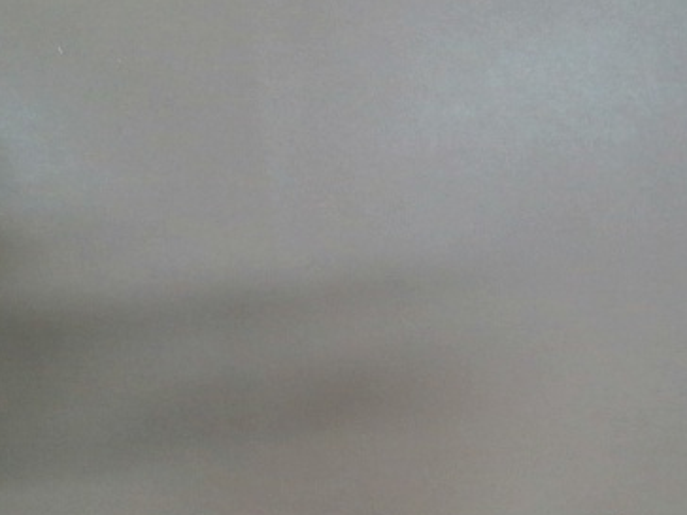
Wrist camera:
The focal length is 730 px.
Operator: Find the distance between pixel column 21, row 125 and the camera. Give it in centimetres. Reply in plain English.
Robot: Along the camera's viewing axis, pixel column 21, row 125 is 64.9 centimetres out.
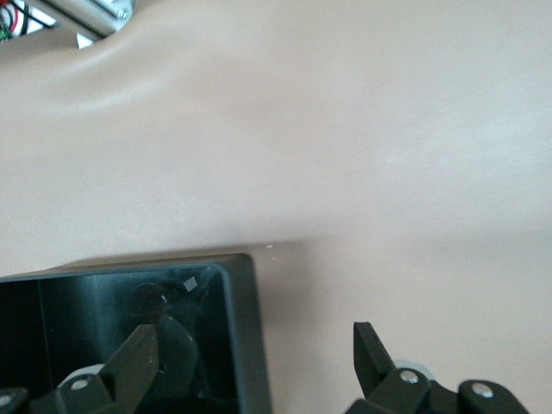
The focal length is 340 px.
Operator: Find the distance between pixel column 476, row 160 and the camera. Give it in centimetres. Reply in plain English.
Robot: Along the camera's viewing axis, pixel column 476, row 160 is 31.6 centimetres out.
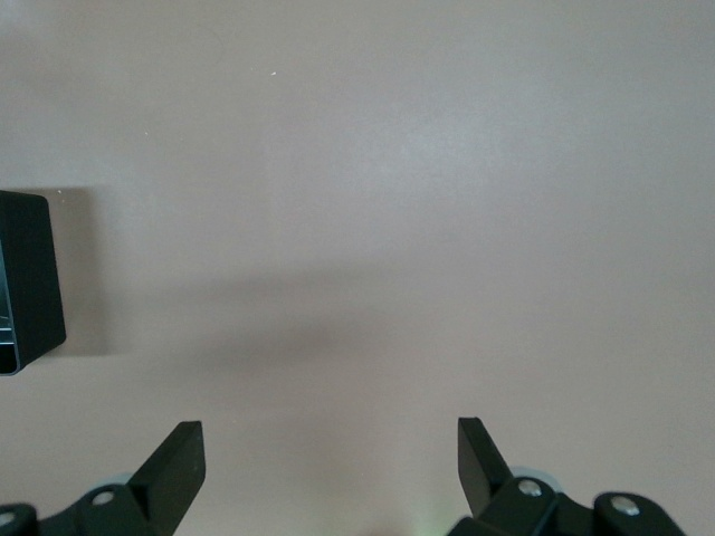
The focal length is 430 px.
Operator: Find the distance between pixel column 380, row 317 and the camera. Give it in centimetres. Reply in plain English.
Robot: Along the camera's viewing axis, pixel column 380, row 317 is 63.4 centimetres out.
